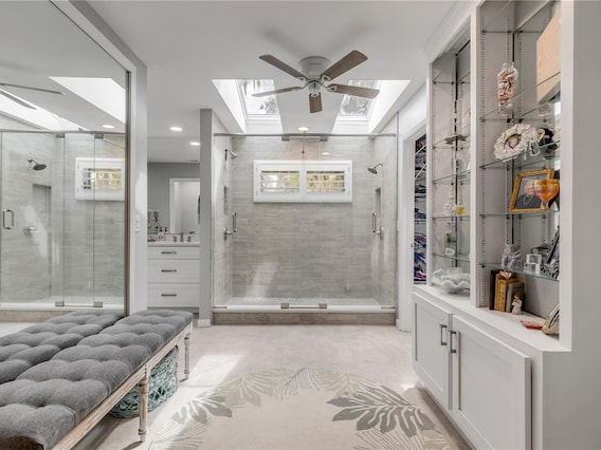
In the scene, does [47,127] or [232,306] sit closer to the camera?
[47,127]

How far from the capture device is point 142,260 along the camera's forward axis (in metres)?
2.78

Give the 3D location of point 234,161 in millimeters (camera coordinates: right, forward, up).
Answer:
(-878, 4330, 851)

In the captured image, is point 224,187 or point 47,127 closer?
point 47,127

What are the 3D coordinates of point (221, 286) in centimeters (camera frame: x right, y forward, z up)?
(-100, 413, -78)

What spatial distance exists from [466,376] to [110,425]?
2.04m

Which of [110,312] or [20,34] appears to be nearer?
[20,34]

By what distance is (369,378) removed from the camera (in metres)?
2.54

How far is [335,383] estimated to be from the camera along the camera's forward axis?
8.04 feet

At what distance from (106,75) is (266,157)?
2.21m

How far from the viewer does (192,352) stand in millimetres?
3043

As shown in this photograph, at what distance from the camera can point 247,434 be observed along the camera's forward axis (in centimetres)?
185

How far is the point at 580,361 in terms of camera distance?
120 cm

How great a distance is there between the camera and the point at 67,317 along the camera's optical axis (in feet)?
6.66

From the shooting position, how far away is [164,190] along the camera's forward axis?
5.78 metres

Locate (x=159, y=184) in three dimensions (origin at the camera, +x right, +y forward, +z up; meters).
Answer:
(-2.52, 5.80, 0.73)

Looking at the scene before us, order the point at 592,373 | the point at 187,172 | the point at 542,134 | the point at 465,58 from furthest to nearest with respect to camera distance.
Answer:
the point at 187,172
the point at 465,58
the point at 542,134
the point at 592,373

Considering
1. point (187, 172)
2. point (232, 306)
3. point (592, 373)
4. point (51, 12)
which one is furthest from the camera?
point (187, 172)

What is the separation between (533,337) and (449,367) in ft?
2.11

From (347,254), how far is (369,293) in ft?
1.92

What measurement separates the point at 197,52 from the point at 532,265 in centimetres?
269

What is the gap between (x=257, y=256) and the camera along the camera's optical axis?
446 cm

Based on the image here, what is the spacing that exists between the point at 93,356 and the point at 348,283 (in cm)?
323
